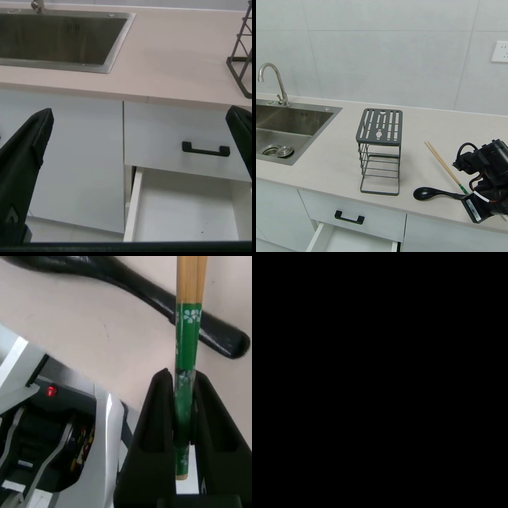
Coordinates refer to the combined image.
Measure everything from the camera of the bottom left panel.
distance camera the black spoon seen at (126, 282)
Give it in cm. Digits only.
13.3

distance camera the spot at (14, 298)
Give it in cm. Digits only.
15.2

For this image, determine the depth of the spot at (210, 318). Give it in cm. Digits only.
13.5

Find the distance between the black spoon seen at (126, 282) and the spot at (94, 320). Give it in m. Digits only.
0.031

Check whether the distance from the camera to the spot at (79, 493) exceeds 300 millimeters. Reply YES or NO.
YES.

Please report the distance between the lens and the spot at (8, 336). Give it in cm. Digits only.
56.8

